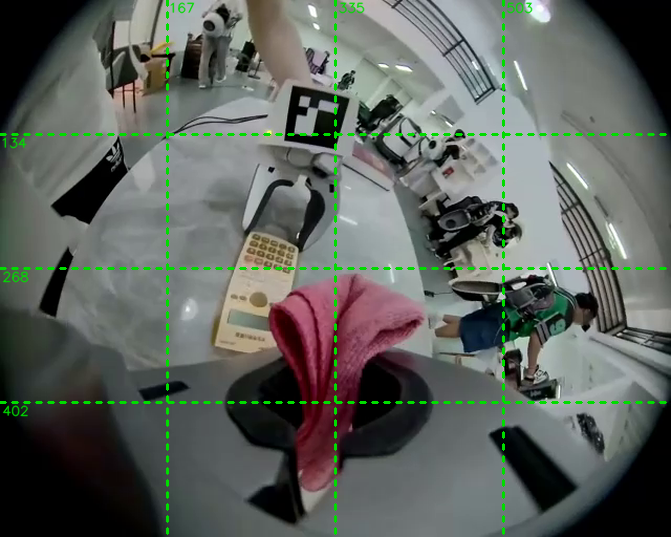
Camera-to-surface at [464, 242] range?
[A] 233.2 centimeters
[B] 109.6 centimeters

[A]

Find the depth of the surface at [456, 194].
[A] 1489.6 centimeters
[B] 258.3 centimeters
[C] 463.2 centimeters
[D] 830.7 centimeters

[B]

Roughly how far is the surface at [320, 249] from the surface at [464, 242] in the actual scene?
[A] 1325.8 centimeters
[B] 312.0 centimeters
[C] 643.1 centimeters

[B]

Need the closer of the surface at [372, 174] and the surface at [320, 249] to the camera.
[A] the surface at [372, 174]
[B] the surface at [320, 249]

[B]

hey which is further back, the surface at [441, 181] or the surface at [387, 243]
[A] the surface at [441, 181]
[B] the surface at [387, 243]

[A]

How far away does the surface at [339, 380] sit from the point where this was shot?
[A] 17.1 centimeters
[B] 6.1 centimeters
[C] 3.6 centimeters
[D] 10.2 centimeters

[B]

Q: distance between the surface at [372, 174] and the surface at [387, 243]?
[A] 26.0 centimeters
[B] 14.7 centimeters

[A]

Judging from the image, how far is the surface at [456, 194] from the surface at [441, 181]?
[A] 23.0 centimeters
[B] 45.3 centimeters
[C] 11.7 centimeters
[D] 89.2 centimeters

[B]

